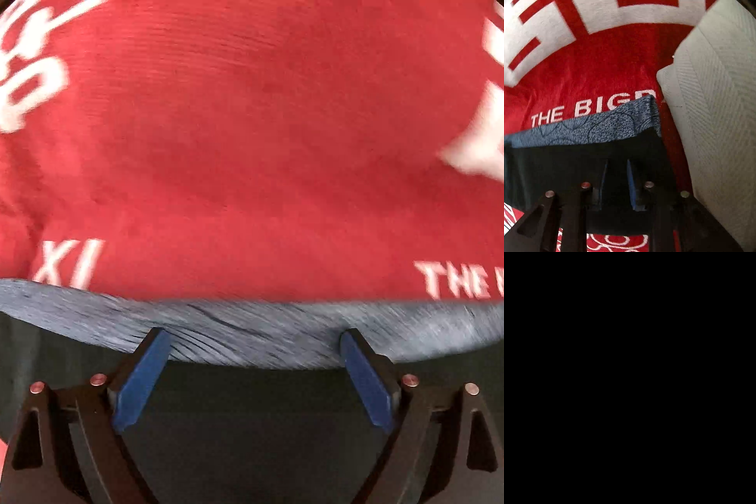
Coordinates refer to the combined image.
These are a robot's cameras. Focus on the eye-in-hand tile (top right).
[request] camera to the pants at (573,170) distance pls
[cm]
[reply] 13.7 centimetres.
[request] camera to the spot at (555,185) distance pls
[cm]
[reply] 13.6 centimetres.
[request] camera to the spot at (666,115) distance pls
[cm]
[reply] 14.8 centimetres.
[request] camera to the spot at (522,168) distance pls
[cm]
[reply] 15.5 centimetres.
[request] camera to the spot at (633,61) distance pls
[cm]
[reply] 16.4 centimetres.
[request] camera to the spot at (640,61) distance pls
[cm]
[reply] 16.4 centimetres.
